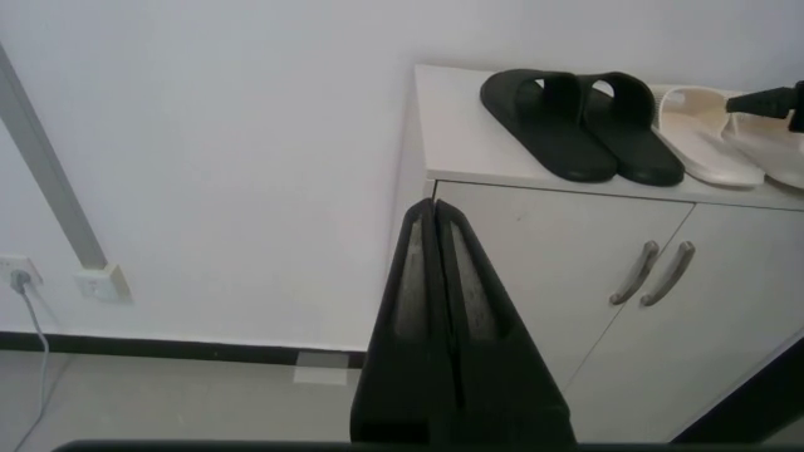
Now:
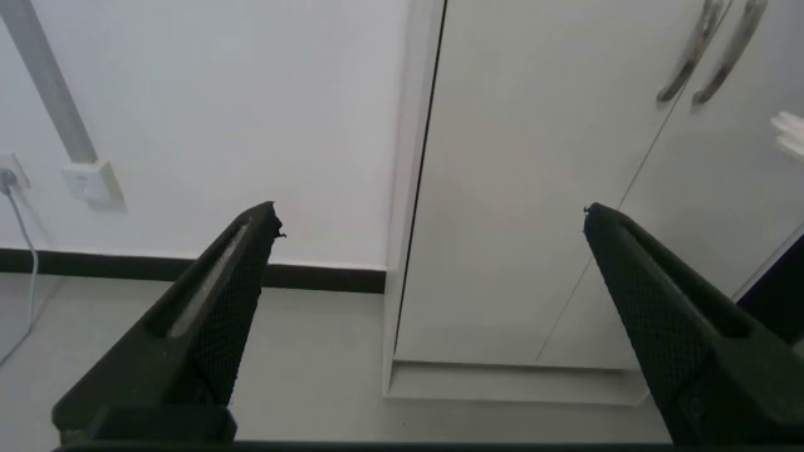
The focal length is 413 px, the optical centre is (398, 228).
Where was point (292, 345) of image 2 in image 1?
[286, 425]
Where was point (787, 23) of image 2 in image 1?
[713, 259]
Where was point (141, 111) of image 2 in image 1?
[149, 228]
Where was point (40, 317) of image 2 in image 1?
[52, 397]
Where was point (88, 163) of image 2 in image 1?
[99, 269]
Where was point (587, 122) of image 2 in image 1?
[547, 318]
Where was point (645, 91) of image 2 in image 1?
[596, 299]
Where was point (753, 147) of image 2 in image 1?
[692, 330]
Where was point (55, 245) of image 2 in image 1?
[65, 329]
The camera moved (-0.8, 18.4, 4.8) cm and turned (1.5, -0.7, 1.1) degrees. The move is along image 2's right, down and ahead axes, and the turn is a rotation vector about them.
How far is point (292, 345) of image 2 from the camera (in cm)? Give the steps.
Same point in image 1: (286, 425)
Lens distortion: small
With the camera's turn undone = (286, 425) rotated by (-1.5, 0.7, -1.1) degrees = (294, 440)
Shift in y = 440 - 345 = 95 px
Pixels from centre = 440 - 228 = 212 px
Depth = (focal length × move down - pixels from centre × move ahead) / shift = (413 × 18.4 - 212 × 4.8) / 95 = (7599.2 - 1017.6) / 95 = 6581.6 / 95 = 69.3 cm
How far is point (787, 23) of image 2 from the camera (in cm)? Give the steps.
Same point in image 1: (713, 259)
Lens distortion: small
With the camera's turn undone = (713, 259) rotated by (-1.5, 0.7, -1.1) degrees = (722, 264)
Shift in y = 264 - 23 = 241 px
Pixels from centre = 264 - 228 = 36 px
Depth = (focal length × move down - pixels from centre × move ahead) / shift = (413 × 18.4 - 36 × 4.8) / 241 = (7599.2 - 172.8) / 241 = 7426.4 / 241 = 30.8 cm
